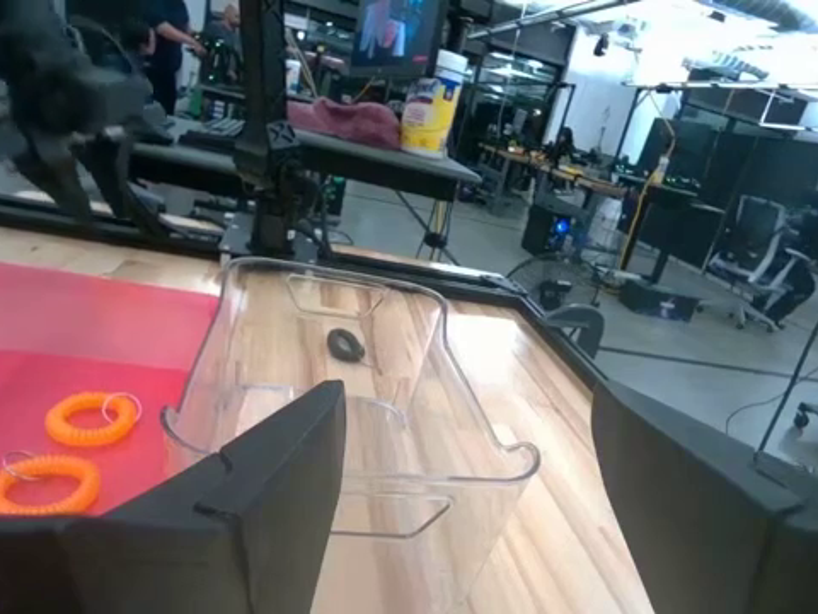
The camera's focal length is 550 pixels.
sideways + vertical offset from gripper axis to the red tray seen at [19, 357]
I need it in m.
0.312 meters left, then 0.122 meters down.

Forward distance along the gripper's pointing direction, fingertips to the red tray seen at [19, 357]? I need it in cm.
Roughly 27.5 centimeters.

